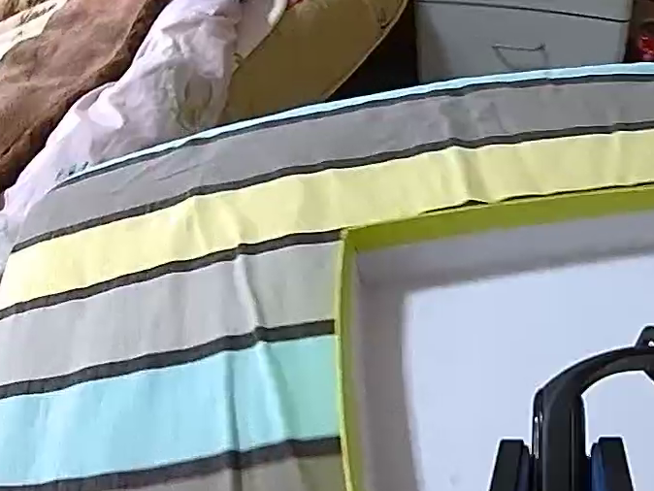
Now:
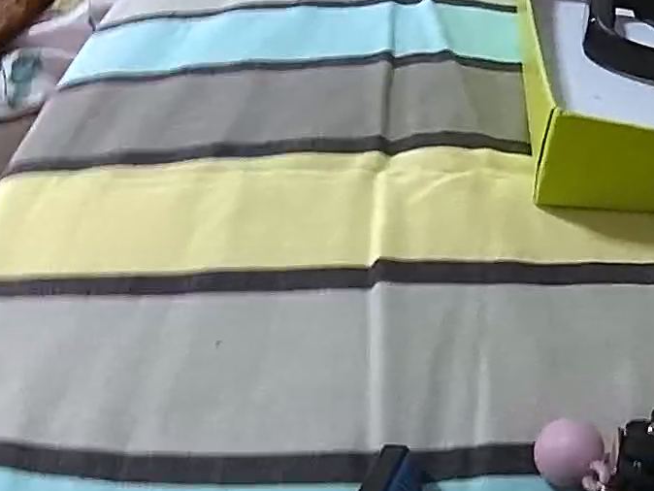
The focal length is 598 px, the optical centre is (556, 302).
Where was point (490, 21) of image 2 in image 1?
[331, 361]
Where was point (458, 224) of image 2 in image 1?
out of view
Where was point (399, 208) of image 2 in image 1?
out of view
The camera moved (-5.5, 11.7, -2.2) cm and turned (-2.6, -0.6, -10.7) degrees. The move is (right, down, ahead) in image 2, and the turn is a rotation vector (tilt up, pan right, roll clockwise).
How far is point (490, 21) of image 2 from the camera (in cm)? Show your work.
Same point in image 1: (331, 361)
Lens distortion: too large to triangulate
Estimated depth ≈ 23.4 cm
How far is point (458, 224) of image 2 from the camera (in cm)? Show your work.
Same point in image 1: out of view, so can't triangulate
Estimated depth ≈ 16.5 cm
